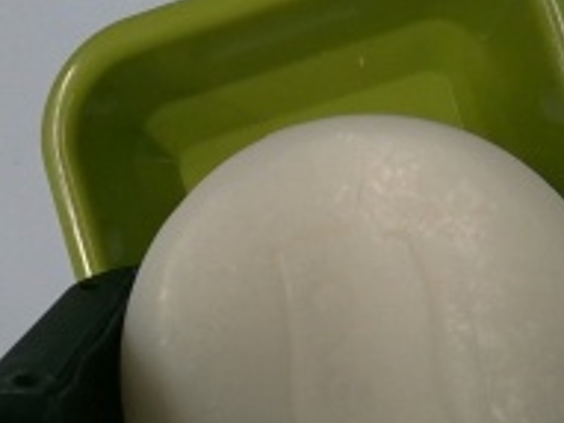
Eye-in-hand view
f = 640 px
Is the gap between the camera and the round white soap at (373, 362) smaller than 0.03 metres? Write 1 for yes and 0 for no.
0
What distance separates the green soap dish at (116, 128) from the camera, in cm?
12.0 centimetres, roughly.
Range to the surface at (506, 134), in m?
It's roughly 0.123 metres from the lens.
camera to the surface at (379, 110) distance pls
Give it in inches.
Roughly 5.2 inches.
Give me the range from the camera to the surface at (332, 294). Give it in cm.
Approximately 7.3 centimetres.
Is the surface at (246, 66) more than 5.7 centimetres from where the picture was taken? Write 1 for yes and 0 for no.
1
